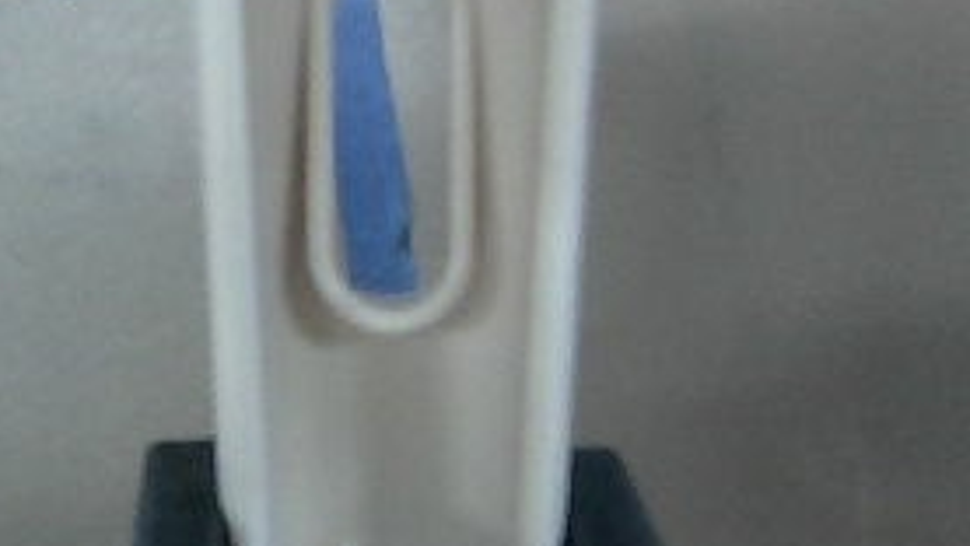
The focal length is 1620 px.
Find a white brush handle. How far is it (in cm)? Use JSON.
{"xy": [397, 432], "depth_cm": 15.6}
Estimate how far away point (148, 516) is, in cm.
13.6
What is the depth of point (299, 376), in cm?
15.3
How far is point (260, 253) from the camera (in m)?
0.142
